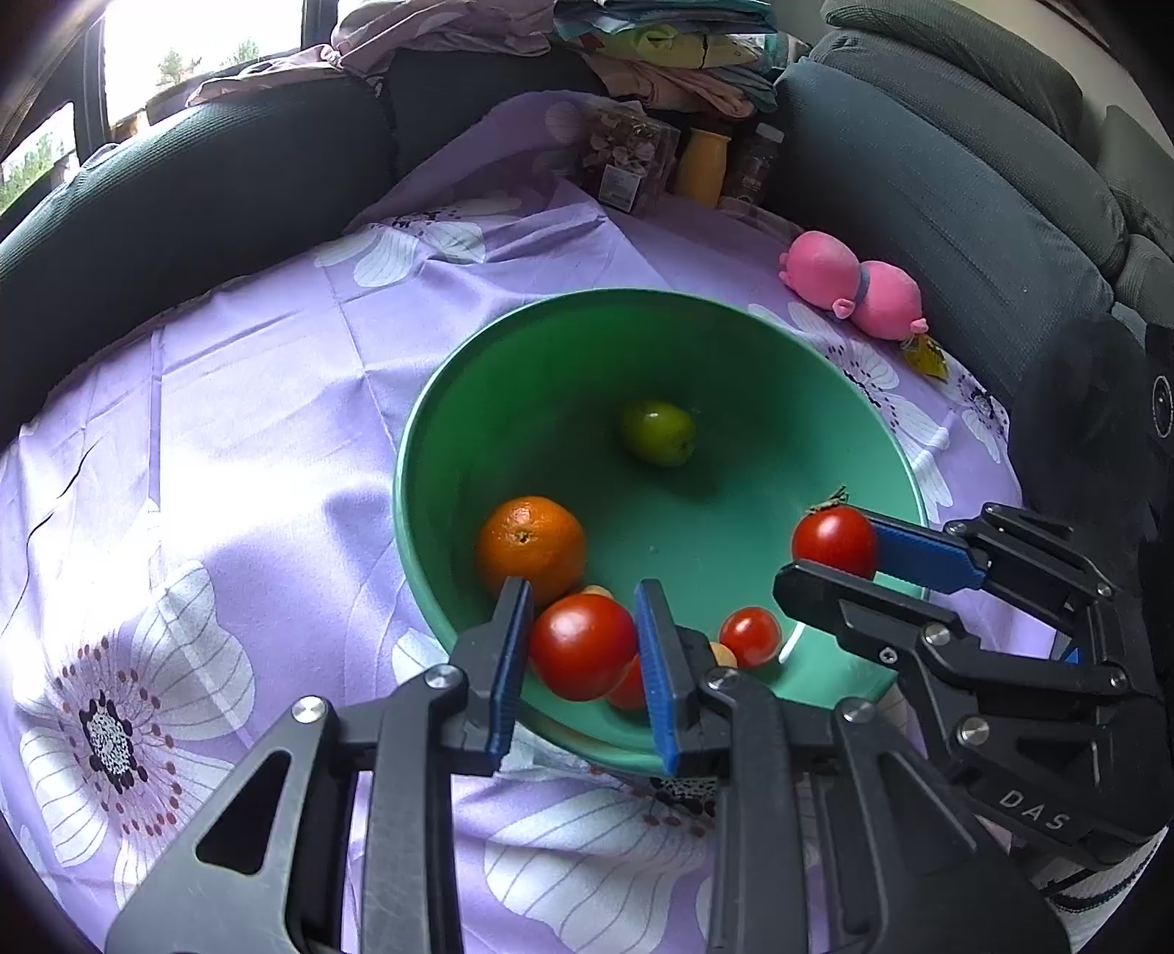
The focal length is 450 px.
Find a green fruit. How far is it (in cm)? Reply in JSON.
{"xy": [657, 433], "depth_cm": 22.2}
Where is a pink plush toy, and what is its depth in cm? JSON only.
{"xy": [855, 285], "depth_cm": 38.5}
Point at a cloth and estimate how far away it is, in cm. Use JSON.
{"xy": [221, 410], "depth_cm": 21.9}
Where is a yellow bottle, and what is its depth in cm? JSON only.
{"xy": [702, 165], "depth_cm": 50.2}
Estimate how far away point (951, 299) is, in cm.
41.5
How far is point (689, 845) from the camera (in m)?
0.111
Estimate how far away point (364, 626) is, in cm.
14.3
